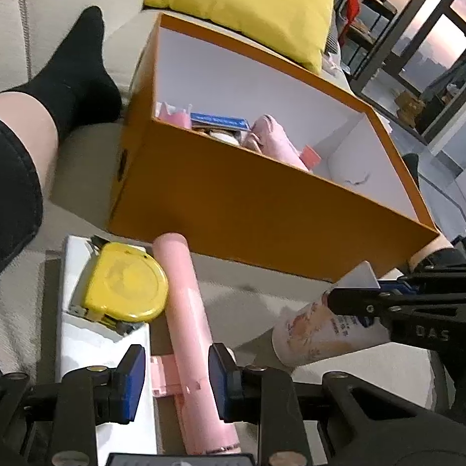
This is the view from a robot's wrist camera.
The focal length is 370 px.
Input: Suppose the tube is rotated so it points at the yellow tape measure. Does it then point right or left in the camera's view?
a: right b: left
Output: b
Input: From the camera's view, which side of the yellow tape measure should I push, left or right, to slide it away from the tube?
a: right b: left
Output: a
